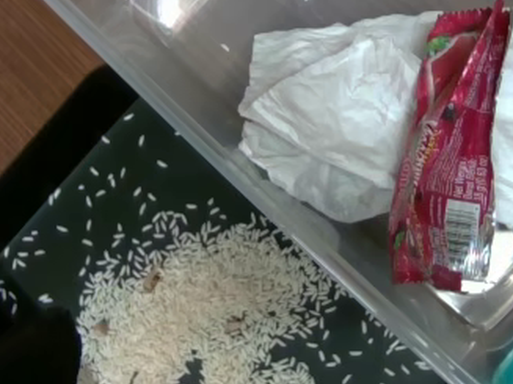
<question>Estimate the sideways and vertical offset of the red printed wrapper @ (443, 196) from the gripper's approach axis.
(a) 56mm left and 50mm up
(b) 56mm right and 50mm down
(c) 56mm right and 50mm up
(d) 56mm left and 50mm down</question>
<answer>b</answer>
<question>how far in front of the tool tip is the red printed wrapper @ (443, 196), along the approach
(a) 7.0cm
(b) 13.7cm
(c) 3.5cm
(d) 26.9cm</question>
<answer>b</answer>
